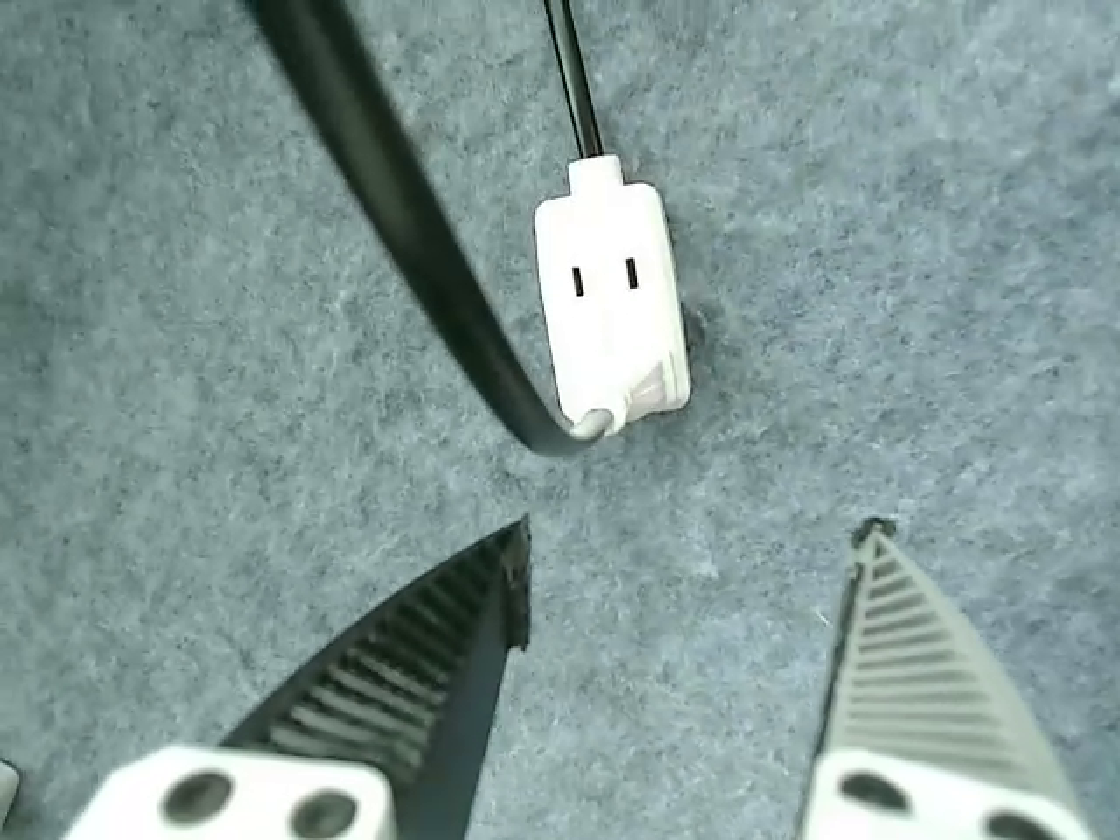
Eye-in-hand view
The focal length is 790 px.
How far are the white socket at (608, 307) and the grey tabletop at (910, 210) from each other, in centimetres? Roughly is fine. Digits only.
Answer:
7
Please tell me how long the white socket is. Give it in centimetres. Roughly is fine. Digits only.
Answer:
6
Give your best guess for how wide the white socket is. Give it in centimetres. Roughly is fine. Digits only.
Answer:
3
